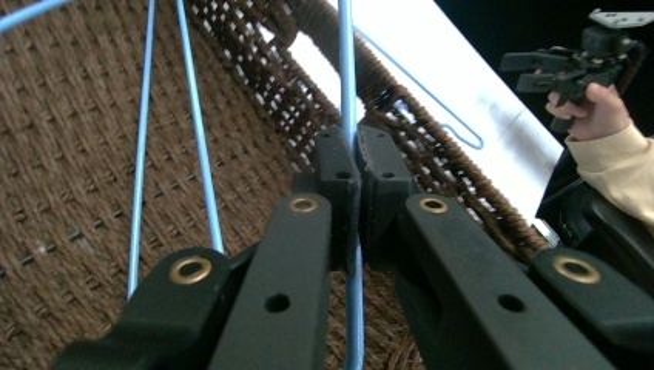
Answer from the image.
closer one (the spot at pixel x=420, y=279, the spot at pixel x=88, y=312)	the spot at pixel x=420, y=279
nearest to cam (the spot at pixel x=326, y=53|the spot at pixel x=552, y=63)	the spot at pixel x=326, y=53
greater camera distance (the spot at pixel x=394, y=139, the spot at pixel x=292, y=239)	the spot at pixel x=394, y=139
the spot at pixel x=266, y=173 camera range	26.0 centimeters
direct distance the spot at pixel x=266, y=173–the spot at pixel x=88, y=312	13.9 centimeters
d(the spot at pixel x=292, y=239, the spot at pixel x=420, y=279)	3.4 centimeters
